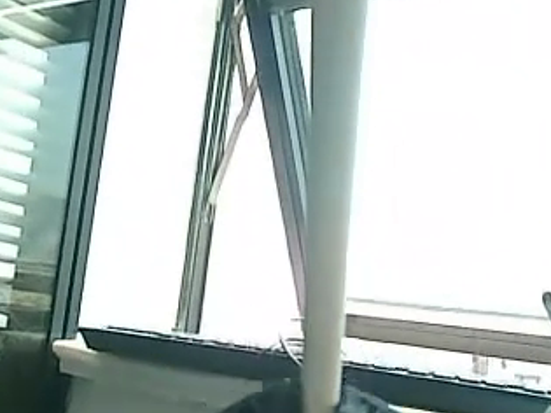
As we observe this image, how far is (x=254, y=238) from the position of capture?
103.1 centimetres

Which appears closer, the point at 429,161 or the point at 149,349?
the point at 149,349

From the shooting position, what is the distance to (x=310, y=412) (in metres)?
0.123

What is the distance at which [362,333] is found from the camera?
106.2 centimetres

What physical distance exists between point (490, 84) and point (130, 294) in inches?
18.65

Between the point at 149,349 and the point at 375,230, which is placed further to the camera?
the point at 375,230

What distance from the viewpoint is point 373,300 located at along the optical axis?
1.078m

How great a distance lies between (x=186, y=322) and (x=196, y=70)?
0.290 meters

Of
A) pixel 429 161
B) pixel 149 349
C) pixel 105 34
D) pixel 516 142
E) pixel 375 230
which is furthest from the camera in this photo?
pixel 375 230

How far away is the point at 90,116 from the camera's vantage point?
2.659 ft

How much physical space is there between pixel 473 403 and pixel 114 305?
0.442m

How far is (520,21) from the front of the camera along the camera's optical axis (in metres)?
0.877

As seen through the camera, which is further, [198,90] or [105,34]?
[198,90]

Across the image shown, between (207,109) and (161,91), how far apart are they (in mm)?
73

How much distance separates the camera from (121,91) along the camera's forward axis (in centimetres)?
83.8

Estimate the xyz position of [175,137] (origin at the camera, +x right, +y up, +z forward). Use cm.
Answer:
(-11.0, 7.7, 90.9)

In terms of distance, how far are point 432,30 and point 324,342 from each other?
0.876m

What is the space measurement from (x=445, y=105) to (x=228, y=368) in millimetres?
466

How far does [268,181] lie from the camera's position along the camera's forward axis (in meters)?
1.045

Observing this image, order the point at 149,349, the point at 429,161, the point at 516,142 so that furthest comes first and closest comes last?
the point at 429,161
the point at 516,142
the point at 149,349

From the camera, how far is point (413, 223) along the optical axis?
101.7 centimetres

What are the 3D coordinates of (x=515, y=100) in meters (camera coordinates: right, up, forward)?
(0.277, 0.123, 0.897)

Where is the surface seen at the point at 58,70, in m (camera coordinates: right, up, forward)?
(-0.212, 0.133, 0.822)
